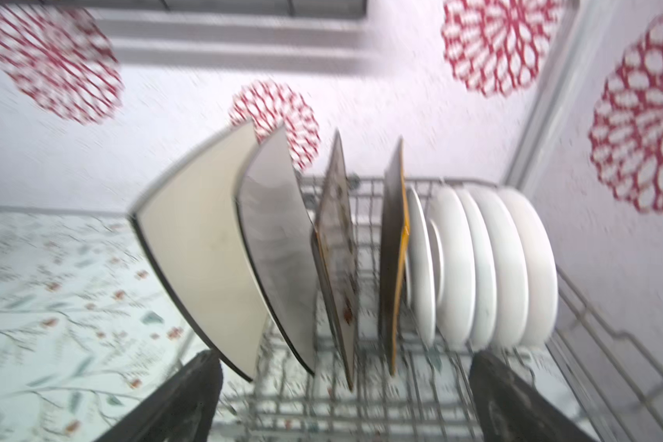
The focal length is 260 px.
Q: lateral offset of the grey dish rack at (296,414) from the end effector's fingertips. Measure in mm. Digits only. Positive means right.
-50

Should the TCP slide left or right to align with the plate at (533,235)?
right

remaining gripper advance to the grey dish rack at (296,414)? Measure in mm. Digits only.
95

what is distance of the plate at (533,235) to the camera
Measure in mm. Digits only.
255

In the tool frame, what's the up/down move from the current aim to the grey dish rack at (296,414)? Measure in mm. Digits only. Positive means down.
205

